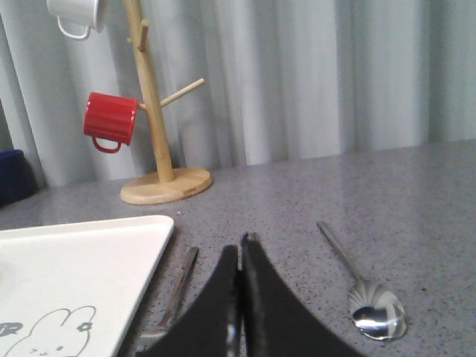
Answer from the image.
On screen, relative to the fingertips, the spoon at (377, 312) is lower.
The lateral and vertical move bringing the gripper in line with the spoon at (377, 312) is 95 mm to the right and 113 mm down.
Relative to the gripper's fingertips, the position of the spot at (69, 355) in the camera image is lower.
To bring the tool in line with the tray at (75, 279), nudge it left.
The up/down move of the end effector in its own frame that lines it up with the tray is 154 mm down.
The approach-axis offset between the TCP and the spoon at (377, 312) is 110 mm.
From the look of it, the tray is 358 mm from the camera.
